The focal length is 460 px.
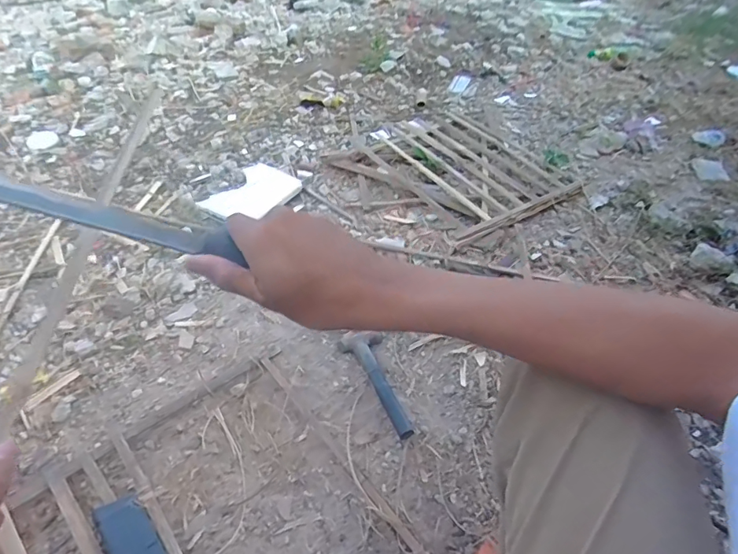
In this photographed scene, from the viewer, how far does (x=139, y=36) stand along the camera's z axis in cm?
175.2

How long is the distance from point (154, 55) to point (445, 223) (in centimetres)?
125.6

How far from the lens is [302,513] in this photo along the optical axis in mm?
695

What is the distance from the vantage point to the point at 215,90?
1.545 m

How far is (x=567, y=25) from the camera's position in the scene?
214.7cm

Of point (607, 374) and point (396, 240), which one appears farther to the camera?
point (396, 240)

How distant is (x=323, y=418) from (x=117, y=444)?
1.055 feet

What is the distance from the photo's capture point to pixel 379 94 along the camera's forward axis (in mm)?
1605

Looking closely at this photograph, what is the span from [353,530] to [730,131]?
6.135 feet

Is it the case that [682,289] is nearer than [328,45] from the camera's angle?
Yes

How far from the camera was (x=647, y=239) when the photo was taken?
46.60 inches

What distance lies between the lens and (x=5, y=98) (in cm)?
140.3

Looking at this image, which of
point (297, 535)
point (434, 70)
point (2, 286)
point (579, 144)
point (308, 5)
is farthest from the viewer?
point (308, 5)

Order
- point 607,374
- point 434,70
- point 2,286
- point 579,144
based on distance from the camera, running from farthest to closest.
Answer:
point 434,70 → point 579,144 → point 2,286 → point 607,374

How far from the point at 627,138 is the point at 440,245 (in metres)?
0.898

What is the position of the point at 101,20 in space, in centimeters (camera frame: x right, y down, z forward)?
(-110.8, -106.2, 192.7)

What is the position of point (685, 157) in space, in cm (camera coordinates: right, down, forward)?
(101.4, -38.2, 148.8)

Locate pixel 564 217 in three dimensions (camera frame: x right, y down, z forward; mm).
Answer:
(521, -158, 1237)

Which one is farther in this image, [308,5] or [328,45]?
[308,5]

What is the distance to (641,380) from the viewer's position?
1.052 ft

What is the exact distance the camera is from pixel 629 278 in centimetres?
108.1

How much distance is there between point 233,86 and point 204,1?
955 millimetres

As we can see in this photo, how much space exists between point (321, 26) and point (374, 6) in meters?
0.384
